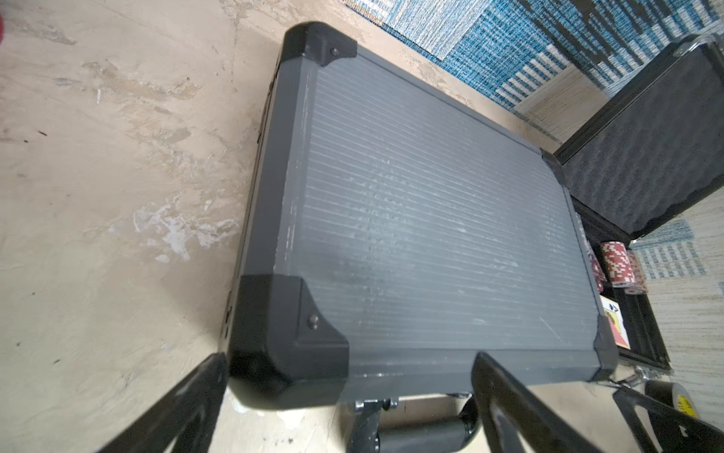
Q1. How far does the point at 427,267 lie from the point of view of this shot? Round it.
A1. I'd say 0.15 m.

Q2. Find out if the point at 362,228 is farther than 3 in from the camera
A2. Yep

